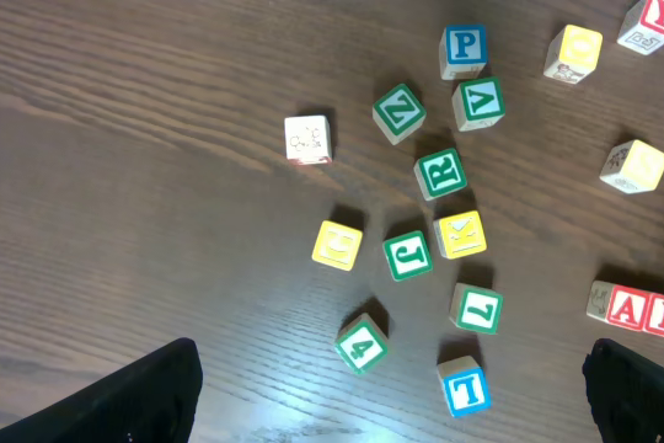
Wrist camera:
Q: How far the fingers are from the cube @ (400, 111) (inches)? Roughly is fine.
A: 9in.
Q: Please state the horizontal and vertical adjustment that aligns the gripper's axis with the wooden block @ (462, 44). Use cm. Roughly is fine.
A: Right 5cm, up 6cm.
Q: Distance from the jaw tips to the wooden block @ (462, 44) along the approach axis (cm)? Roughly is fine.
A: 25cm.
